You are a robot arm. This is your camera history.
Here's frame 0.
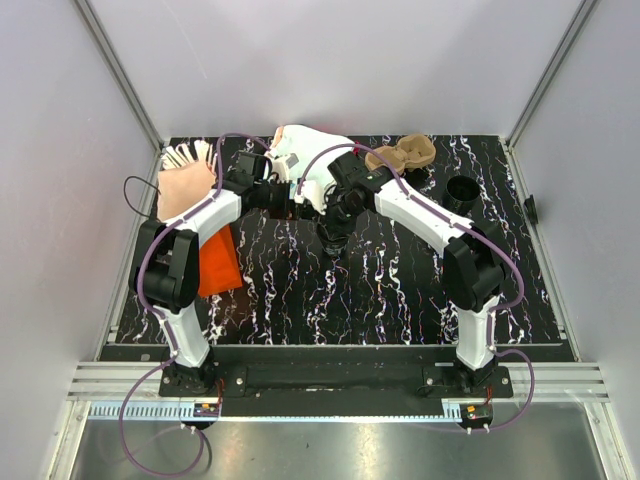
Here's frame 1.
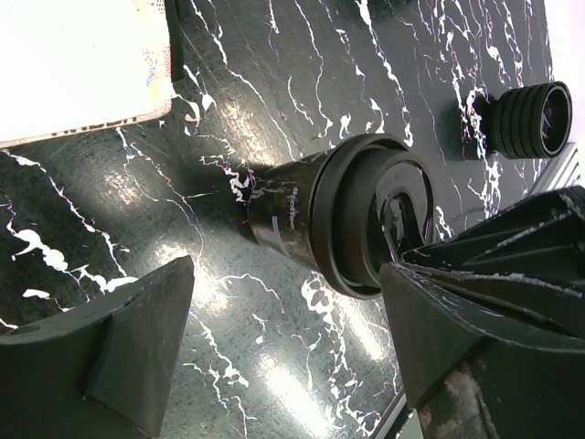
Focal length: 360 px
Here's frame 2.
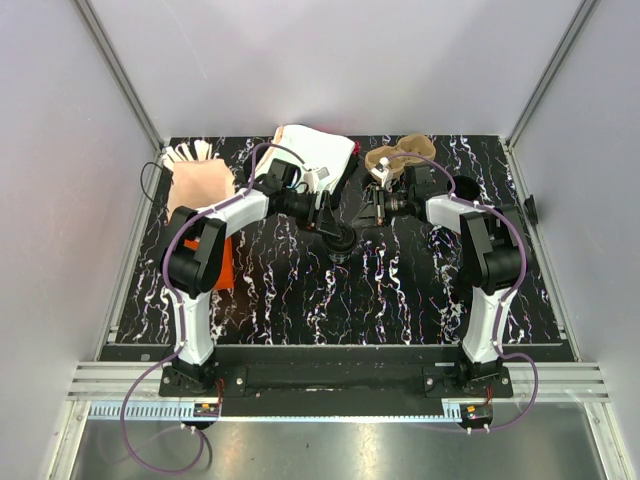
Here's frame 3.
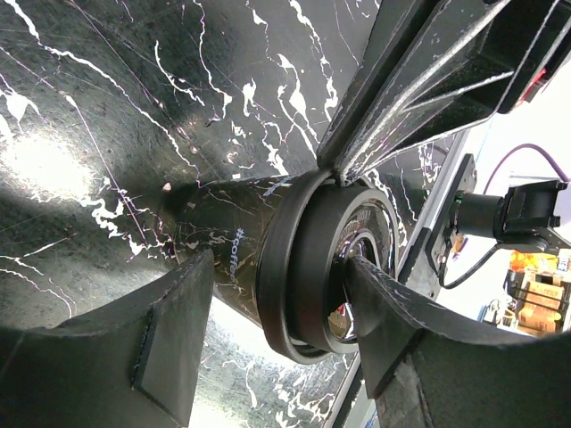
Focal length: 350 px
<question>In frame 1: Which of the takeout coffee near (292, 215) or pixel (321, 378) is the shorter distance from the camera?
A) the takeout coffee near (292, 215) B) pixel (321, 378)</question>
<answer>A</answer>
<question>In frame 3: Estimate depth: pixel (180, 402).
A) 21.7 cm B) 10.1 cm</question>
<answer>B</answer>
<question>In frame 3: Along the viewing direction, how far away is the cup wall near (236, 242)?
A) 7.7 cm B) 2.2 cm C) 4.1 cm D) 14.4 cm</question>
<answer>D</answer>
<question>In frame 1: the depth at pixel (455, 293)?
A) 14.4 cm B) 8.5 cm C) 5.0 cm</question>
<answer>A</answer>
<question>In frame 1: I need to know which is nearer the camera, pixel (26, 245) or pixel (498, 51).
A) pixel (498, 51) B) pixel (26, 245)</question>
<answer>B</answer>
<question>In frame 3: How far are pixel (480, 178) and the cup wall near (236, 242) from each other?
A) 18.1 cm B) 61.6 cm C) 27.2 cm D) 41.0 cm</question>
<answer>B</answer>
